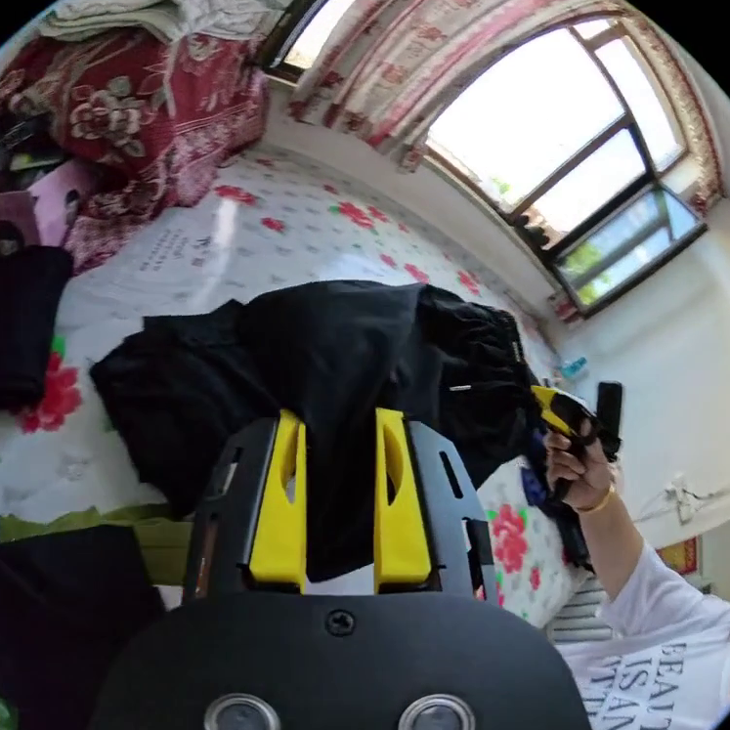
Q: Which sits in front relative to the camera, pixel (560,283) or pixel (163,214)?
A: Looks like pixel (163,214).
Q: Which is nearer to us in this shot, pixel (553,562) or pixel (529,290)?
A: pixel (553,562)
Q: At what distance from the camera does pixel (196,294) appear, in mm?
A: 478 millimeters from the camera.
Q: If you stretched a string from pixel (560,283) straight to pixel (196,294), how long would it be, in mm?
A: approx 2498 millimeters
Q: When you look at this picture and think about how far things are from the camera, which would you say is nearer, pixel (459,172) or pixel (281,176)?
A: The nearer one is pixel (281,176).
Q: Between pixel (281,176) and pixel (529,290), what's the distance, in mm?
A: 1961 millimeters or so.
